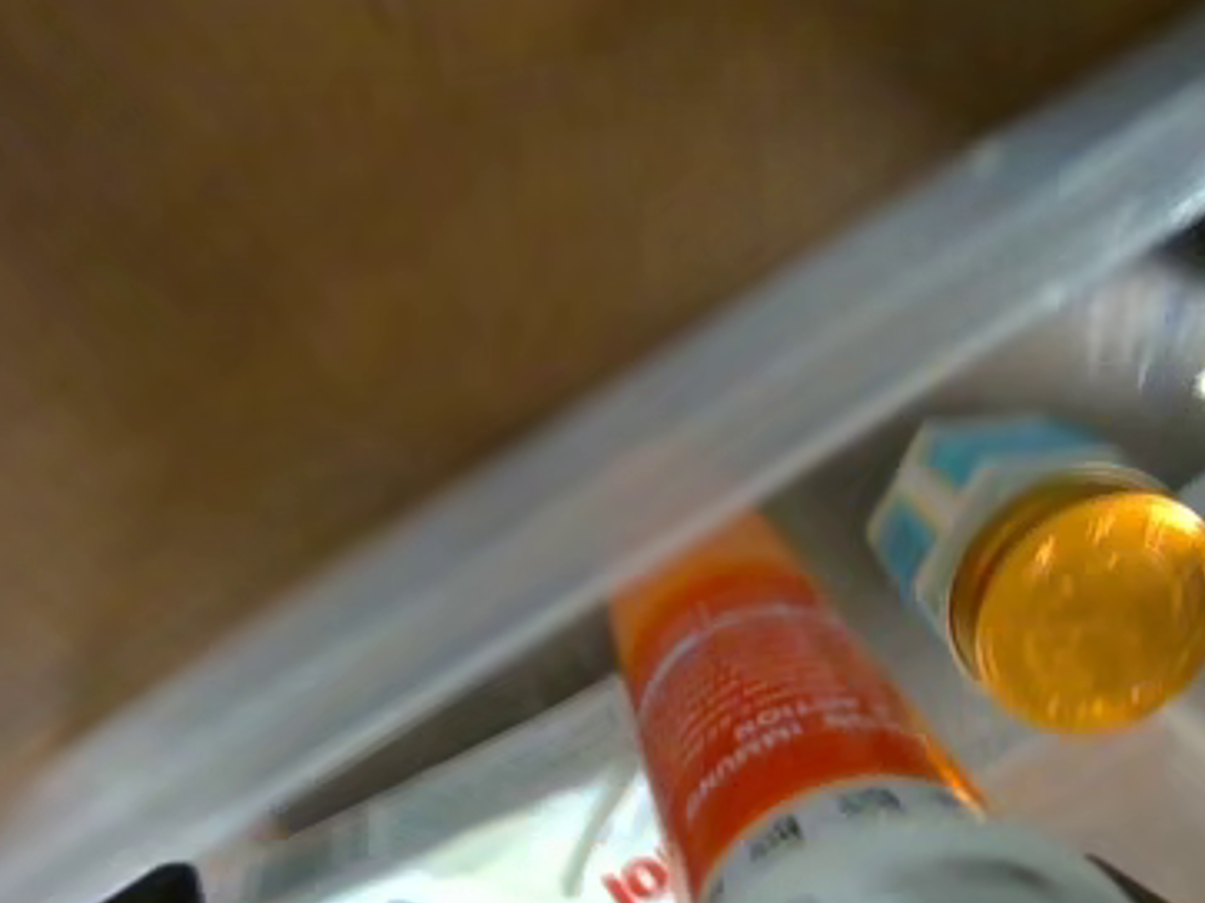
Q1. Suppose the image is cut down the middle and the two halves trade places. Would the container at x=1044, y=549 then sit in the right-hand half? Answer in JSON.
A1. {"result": "no"}

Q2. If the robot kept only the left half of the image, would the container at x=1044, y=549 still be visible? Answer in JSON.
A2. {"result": "no"}

